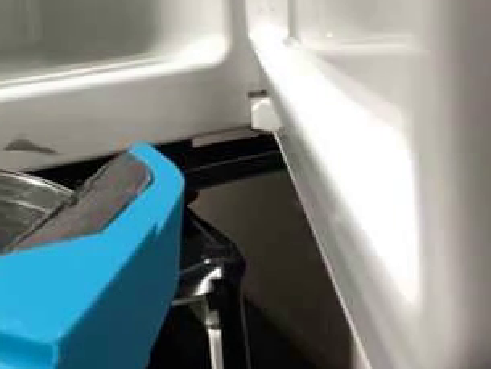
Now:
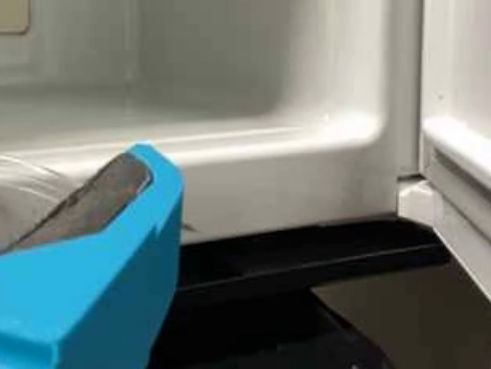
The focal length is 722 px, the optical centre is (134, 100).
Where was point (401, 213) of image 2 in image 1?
[255, 125]
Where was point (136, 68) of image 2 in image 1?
[38, 30]
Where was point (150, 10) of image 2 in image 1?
out of view
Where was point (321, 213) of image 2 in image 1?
[178, 130]
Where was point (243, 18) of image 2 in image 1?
out of view
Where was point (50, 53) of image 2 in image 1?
out of view
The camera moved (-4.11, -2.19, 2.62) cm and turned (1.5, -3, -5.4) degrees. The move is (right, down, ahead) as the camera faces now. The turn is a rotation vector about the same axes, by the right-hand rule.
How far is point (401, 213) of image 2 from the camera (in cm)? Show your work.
Same point in image 1: (255, 125)
Lens distortion: small
With the camera's turn undone = (255, 125) rotated by (-1.5, 3, 5.4) degrees = (291, 157)
Disparity in x = 291 - 401 = -110 px
Pixels from centre = 291 - 134 = 157 px
Depth = (focal length · move right - pixels from centre · move ahead) / disparity = (722 · (-4.11) - 157 · 2.62) / (-110) = (-2967.42 - 411.34) / (-110) = -3378.76 / (-110) = 30.7 cm
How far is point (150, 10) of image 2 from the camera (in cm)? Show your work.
Same point in image 1: out of view, so can't triangulate
Depth by eye ≈ 52.1 cm
